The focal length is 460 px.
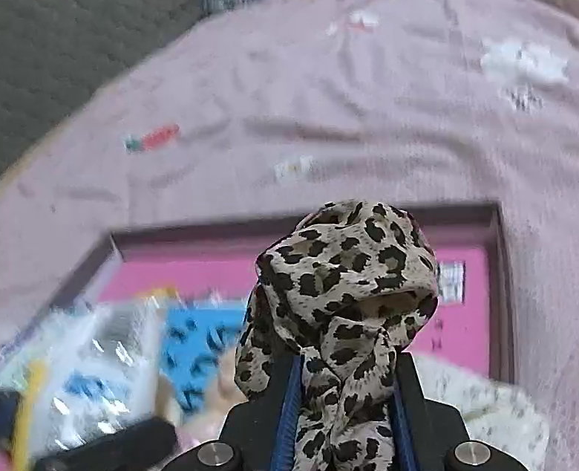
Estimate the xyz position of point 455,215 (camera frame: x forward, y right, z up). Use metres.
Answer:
(0.256, 0.096, 0.012)

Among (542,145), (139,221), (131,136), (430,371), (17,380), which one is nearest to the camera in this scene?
(430,371)

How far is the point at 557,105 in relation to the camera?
0.330m

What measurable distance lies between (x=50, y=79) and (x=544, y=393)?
0.944m

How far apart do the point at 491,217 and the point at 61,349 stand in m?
0.230

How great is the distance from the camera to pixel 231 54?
678 mm

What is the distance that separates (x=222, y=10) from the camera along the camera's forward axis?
3.935ft

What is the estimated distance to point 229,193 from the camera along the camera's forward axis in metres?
0.392

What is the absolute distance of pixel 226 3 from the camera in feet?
3.967

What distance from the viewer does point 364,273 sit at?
0.374ft

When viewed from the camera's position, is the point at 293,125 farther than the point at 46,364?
Yes

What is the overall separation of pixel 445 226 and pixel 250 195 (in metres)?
0.172

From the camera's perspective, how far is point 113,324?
163 millimetres

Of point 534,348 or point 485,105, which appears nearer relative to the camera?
point 534,348

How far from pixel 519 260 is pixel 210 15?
1.239 m

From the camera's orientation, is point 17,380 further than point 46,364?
Yes

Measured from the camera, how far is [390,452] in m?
0.091

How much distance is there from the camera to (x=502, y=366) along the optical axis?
0.176 meters

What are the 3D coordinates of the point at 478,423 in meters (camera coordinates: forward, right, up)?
(0.126, 0.058, -0.059)

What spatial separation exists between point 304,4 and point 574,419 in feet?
2.854

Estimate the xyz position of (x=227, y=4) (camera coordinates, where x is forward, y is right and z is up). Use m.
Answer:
(1.205, -0.194, 0.664)

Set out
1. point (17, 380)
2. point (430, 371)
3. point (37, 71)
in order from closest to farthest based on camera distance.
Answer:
point (430, 371) → point (17, 380) → point (37, 71)

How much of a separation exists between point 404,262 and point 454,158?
227 mm
